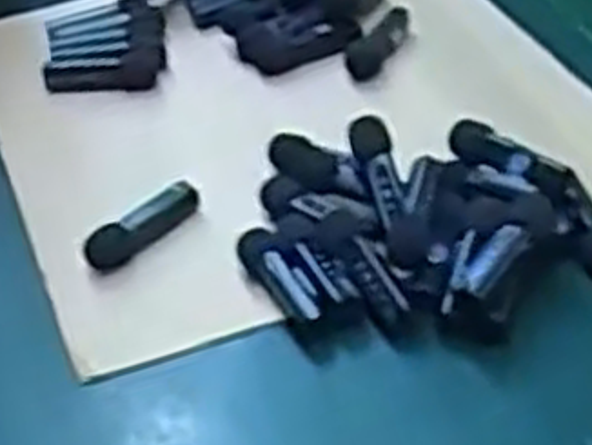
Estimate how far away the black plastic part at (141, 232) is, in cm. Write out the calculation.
Edge pixels: (86, 262), (196, 189)
Physical span ~ 6.2 cm
Span in pixels = sqrt((196 - 86)**2 + (262 - 189)**2) = 132 px
Focal length ~ 1280 px
Distance = focal length * physical span / span in pixels = 1280 * 6.2 / 132 = 60.1 cm
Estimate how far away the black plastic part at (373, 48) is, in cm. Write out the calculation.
Edge pixels: (347, 70), (409, 17)
Physical span ~ 4.6 cm
Span in pixels = sqrt((409 - 347)**2 + (70 - 17)**2) = 82 px
Distance = focal length * physical span / span in pixels = 1280 * 4.6 / 82 = 71.8 cm
